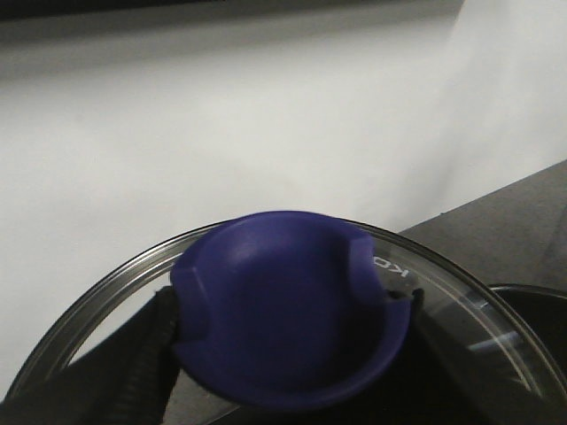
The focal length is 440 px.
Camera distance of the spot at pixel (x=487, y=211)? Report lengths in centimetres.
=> 59.3cm
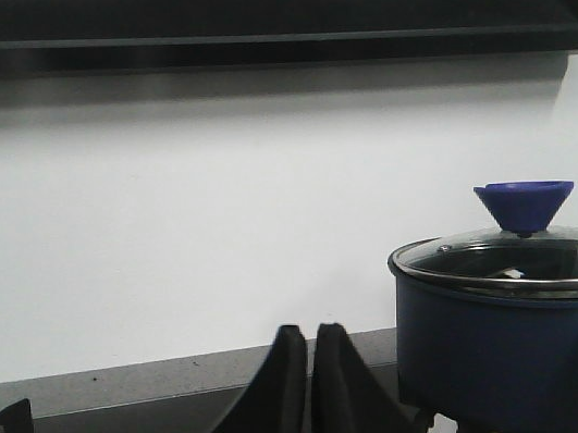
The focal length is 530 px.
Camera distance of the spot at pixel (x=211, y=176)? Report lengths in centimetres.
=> 57.2cm
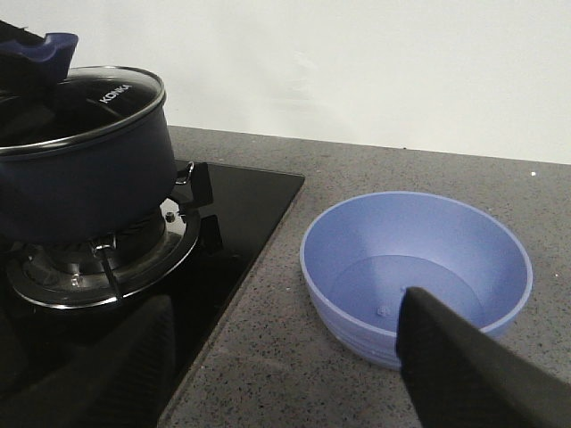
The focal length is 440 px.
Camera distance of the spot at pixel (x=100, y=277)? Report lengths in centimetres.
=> 37.1cm
